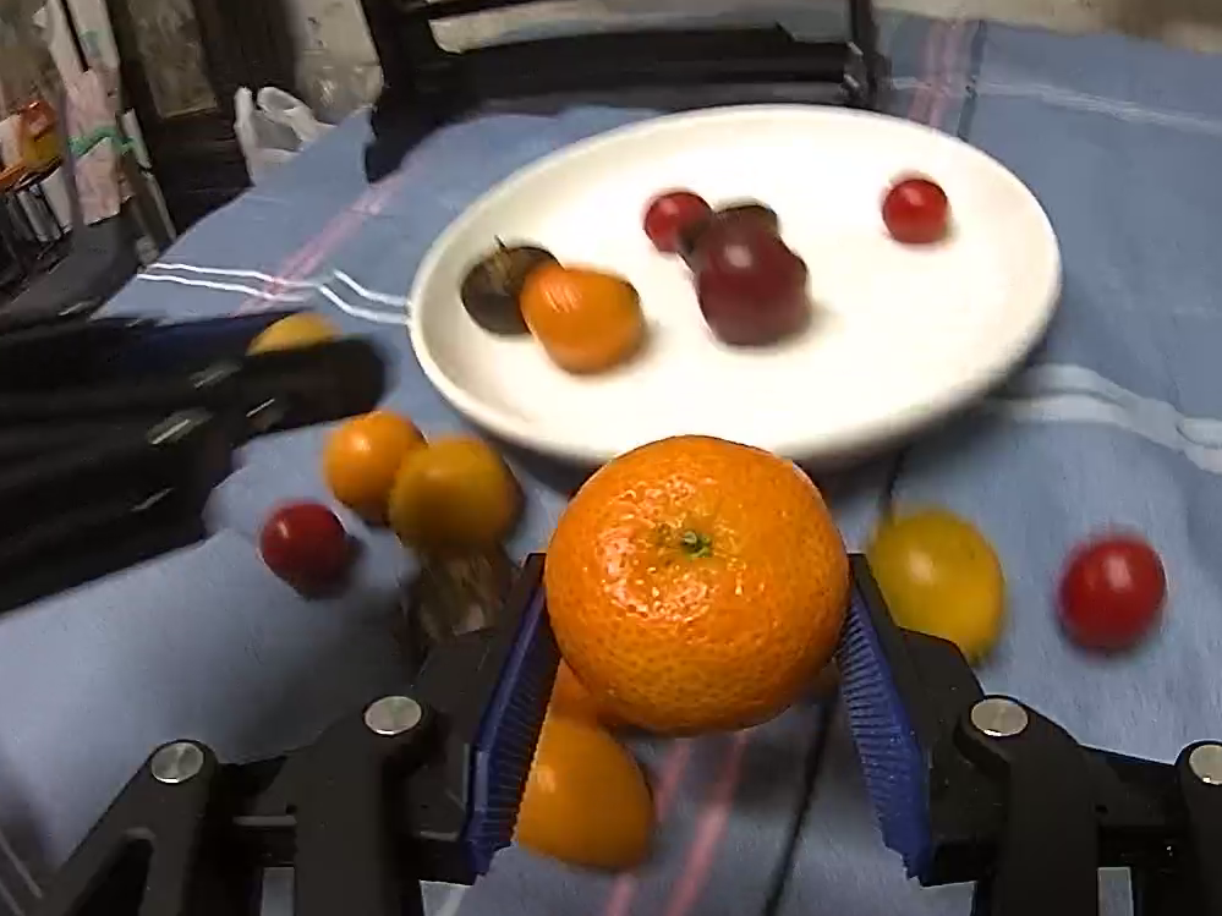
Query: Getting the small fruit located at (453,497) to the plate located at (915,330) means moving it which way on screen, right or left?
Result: right
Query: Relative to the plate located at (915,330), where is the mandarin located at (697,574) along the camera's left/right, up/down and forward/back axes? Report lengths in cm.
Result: 8.1 cm left / 4.3 cm down / 18.1 cm back
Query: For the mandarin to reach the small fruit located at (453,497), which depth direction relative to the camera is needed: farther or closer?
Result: farther
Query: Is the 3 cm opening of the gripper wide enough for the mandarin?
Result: no
